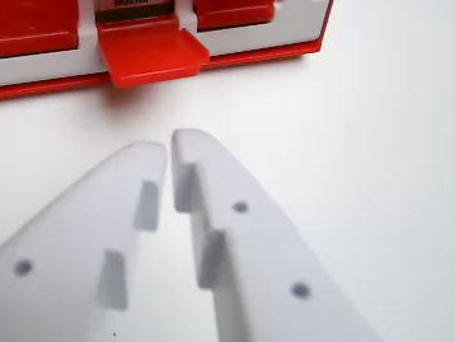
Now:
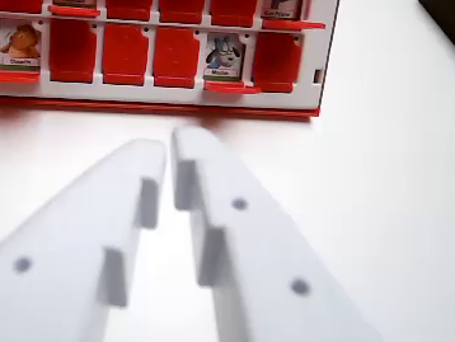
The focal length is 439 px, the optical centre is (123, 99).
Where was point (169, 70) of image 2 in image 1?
[19, 24]
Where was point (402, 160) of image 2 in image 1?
[453, 107]
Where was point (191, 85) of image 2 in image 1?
[73, 44]
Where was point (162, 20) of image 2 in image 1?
out of view
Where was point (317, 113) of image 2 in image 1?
[317, 47]
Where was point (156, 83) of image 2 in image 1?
out of view
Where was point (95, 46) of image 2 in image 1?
out of view
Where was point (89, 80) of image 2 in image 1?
out of view
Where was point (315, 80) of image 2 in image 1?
out of view
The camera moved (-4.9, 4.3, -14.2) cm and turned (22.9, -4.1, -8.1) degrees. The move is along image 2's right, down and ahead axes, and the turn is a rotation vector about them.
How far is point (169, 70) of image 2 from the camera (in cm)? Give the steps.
Same point in image 1: (19, 24)
Lens distortion: small
With the camera's turn undone = (19, 24) rotated by (-22.9, 4.1, 8.1) degrees = (50, 189)
Disparity in x = 50 - 169 = -119 px
Pixels from centre = 50 - 123 = -73 px
Depth = (focal length * move right - pixels from centre * move ahead) / disparity = (439 * (-4.9) - (-73) * (-14.2)) / (-119) = (-2151.1 - 1036.6) / (-119) = -3187.7 / (-119) = 26.8 cm
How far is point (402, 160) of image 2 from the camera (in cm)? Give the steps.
Same point in image 1: (453, 107)
Lens distortion: small
With the camera's turn undone = (453, 107) rotated by (-22.9, 4.1, 8.1) degrees = (532, 361)
Disparity in y = 361 - 160 = 201 px
Pixels from centre = 361 - 99 = 262 px
Depth = (focal length * move down - pixels from centre * move ahead) / disparity = (439 * 4.3 - 262 * (-14.2)) / 201 = (1887.7 - (-3720.4)) / 201 = 5608.1 / 201 = 27.9 cm
